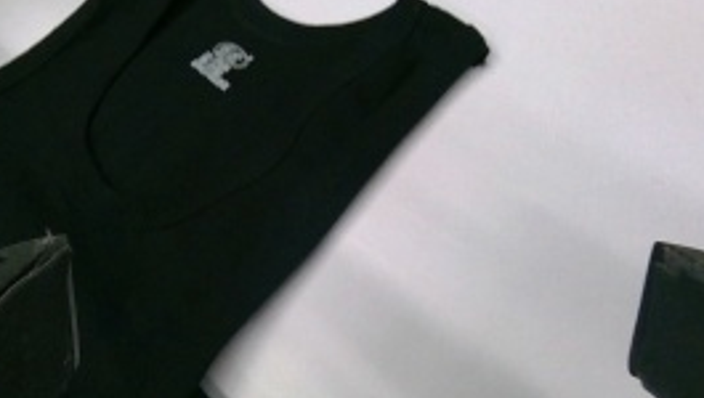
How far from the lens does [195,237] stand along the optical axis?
0.231m

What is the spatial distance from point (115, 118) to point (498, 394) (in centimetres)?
21.0

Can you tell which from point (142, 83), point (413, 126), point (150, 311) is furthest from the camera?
point (142, 83)

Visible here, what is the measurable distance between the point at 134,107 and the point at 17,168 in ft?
0.210

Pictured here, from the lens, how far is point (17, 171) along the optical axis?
265mm

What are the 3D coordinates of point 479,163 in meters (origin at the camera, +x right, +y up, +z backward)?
(0.049, 0.014, -0.233)

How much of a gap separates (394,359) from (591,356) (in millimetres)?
62

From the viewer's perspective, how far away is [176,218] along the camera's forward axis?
0.237m

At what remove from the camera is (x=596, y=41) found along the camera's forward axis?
0.834 feet

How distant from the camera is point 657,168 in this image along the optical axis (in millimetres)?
220

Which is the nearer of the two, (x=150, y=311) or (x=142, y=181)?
(x=150, y=311)

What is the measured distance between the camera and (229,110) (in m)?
0.263

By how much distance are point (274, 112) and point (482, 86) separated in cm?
9.0

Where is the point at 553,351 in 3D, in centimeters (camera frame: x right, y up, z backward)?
(6.4, -4.9, -19.2)

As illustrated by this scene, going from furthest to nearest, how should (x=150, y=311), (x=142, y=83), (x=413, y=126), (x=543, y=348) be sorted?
(x=142, y=83)
(x=413, y=126)
(x=150, y=311)
(x=543, y=348)

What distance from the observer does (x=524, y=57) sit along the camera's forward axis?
10.08 inches

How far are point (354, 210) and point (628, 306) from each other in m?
0.100

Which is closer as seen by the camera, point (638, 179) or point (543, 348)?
point (543, 348)

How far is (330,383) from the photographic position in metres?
0.197

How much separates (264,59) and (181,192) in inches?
3.07

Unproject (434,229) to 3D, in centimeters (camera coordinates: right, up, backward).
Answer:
(3.0, -1.2, -22.1)

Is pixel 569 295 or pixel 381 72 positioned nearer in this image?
pixel 569 295

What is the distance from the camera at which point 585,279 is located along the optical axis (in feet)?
0.665
